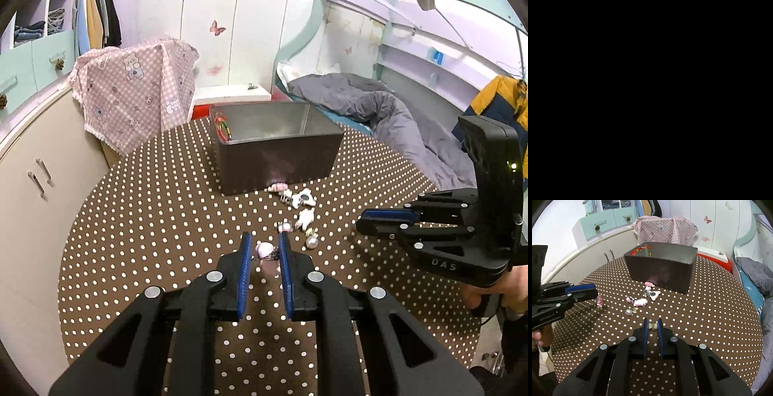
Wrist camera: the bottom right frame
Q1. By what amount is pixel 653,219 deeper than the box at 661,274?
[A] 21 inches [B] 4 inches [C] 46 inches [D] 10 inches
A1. [A]

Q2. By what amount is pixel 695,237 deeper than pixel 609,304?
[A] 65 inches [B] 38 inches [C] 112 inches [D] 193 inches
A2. [B]

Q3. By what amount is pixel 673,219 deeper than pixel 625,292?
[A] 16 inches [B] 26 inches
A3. [A]

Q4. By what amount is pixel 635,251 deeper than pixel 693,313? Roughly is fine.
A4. 2 inches

